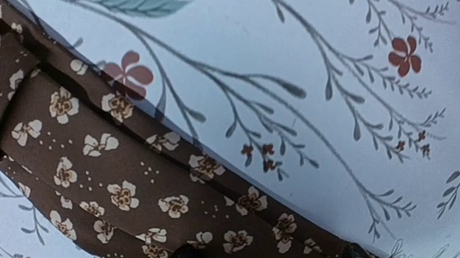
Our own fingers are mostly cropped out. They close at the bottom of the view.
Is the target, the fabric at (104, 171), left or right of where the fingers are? Left
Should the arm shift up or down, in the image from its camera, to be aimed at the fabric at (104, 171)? Up
